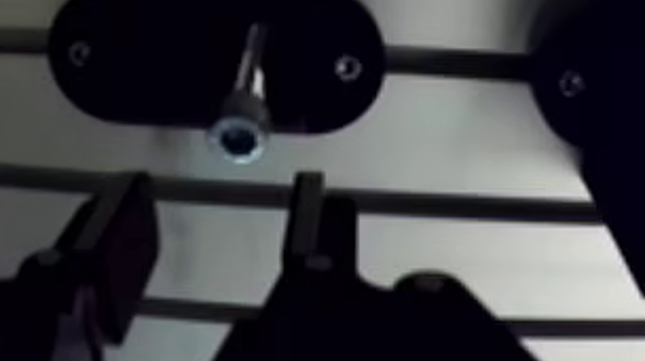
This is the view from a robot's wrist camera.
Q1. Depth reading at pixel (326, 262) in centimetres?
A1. 13.7 cm

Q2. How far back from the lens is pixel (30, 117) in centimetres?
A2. 26.2 cm

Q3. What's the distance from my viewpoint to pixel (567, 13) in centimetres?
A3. 23.8 cm

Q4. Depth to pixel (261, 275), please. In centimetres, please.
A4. 28.5 cm

